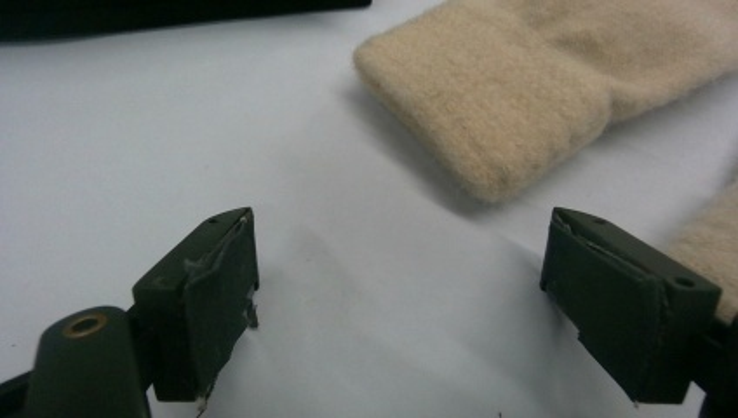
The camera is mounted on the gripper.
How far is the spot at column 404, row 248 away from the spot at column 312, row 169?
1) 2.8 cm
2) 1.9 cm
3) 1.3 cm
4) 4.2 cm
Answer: 4) 4.2 cm
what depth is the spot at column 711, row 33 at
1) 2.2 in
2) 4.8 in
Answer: 2) 4.8 in
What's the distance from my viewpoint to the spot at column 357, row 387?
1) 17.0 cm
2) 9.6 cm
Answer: 2) 9.6 cm
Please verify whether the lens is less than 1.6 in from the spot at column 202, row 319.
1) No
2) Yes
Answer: 1) No
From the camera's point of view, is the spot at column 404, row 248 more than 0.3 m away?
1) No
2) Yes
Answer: 1) No
